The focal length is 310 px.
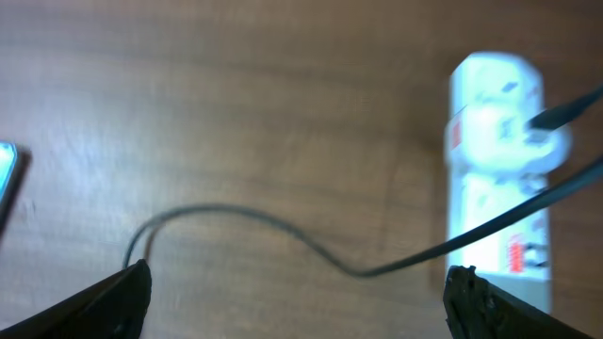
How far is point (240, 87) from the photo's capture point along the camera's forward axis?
27.6 cm

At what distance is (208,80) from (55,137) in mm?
142

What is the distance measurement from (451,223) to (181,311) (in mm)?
220

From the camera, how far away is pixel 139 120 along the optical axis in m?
0.269

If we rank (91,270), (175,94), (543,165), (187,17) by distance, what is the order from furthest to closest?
(187,17), (175,94), (91,270), (543,165)

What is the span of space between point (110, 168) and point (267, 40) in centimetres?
18.0

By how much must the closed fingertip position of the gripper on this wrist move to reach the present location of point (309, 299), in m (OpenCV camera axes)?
(0.008, 0.065, 0.136)

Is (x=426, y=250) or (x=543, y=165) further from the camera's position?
(x=426, y=250)

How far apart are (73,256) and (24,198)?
0.225 ft

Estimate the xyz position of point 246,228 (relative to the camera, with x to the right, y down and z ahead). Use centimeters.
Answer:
(-4.2, 4.8, 24.4)

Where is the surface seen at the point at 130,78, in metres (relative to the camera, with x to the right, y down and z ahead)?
(-0.155, -0.083, 0.279)

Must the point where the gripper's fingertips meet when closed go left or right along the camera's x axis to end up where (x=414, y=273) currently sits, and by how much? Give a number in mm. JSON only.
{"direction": "right", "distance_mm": 89}

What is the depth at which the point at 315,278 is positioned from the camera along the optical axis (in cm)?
23.5

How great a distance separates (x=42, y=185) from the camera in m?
0.254

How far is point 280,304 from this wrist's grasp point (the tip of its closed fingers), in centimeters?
15.2

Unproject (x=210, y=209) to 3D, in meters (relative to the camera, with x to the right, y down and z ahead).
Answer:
(-0.072, 0.033, 0.248)

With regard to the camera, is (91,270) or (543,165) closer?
(543,165)

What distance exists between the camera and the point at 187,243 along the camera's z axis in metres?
0.242

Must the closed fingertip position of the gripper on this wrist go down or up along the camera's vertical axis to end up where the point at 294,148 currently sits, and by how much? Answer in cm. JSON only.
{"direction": "up", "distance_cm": 5.2}

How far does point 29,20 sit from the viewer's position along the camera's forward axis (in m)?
0.296

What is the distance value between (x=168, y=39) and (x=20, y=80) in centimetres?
14.0

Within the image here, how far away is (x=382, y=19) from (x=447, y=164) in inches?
6.00

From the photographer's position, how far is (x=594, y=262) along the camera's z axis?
23.6 centimetres

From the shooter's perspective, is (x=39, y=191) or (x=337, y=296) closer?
(x=337, y=296)

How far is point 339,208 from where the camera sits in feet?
0.813

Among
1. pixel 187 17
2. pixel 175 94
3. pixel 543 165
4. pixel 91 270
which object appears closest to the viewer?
pixel 543 165

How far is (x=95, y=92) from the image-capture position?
10.86 inches
